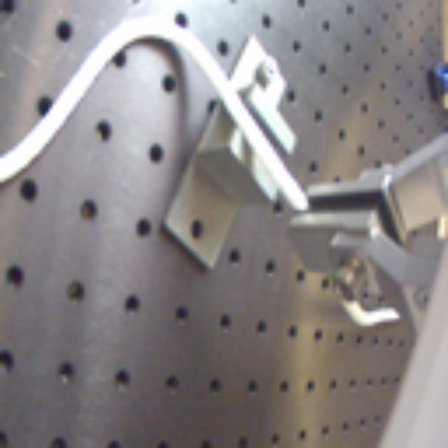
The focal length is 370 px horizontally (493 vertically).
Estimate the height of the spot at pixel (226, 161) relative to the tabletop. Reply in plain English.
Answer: Its height is 21 mm.
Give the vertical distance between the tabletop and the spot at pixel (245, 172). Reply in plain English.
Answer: It's 27 mm up.
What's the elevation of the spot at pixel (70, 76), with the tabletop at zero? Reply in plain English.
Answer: Its height is 0 mm.
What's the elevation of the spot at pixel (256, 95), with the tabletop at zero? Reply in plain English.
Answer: It's 28 mm up.
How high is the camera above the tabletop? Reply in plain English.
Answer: The camera is at 143 mm.
